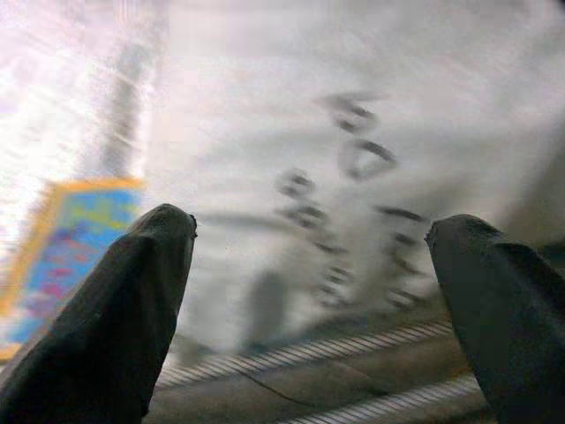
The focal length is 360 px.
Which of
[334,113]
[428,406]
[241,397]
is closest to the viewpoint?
[334,113]

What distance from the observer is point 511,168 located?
0.166 m

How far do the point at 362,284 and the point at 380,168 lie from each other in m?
0.069

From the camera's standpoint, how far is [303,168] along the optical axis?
0.639 feet

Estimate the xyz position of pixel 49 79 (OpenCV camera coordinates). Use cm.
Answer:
(-37.9, -20.8, 57.5)

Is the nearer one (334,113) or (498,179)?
(498,179)

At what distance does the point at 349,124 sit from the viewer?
0.190m

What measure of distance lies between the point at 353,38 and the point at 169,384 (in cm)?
26.0

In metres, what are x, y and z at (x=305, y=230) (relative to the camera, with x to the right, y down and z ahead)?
(0.011, 0.012, 0.197)

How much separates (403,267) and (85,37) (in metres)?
0.749

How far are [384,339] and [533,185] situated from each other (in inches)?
5.82

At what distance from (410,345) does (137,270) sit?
24.4 centimetres

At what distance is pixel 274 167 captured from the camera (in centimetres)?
20.1

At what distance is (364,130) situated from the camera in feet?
0.610

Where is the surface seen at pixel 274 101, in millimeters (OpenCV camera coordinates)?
(-6, -64, 212)

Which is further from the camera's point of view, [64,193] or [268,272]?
[64,193]

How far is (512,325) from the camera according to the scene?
6.7cm

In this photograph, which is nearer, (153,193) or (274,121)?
(274,121)

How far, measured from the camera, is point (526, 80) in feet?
0.568

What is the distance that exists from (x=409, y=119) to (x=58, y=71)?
0.628m

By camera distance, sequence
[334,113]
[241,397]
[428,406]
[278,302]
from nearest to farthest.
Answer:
[334,113] < [278,302] < [241,397] < [428,406]

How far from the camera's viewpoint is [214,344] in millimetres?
242

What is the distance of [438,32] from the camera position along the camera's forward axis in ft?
0.689
